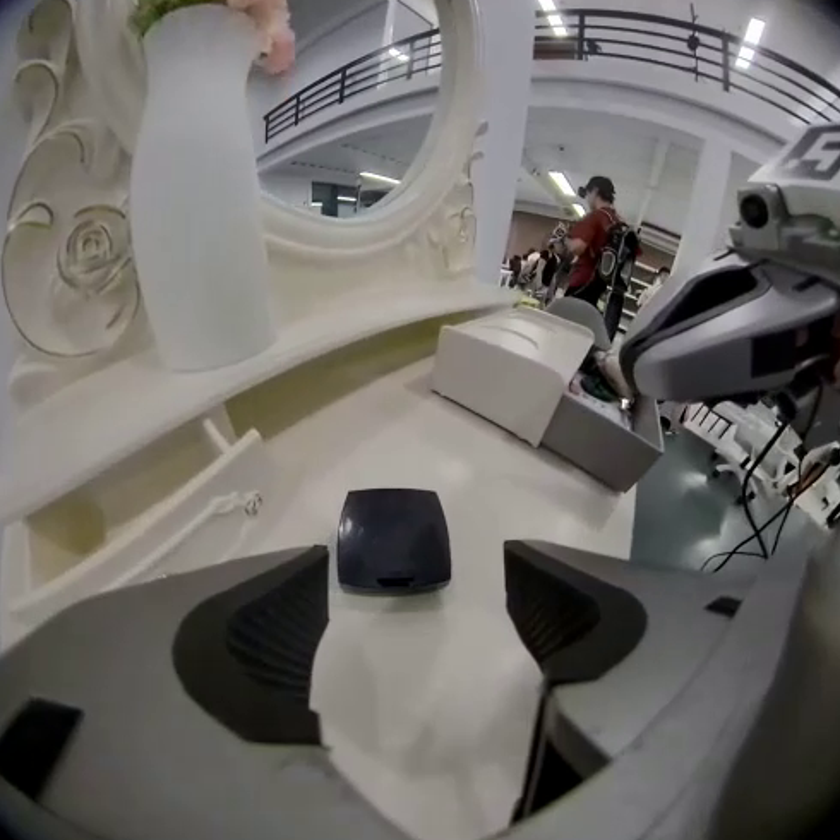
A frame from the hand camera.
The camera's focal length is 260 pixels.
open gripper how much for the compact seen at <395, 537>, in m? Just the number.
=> 0.07
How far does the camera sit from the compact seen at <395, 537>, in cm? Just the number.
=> 15
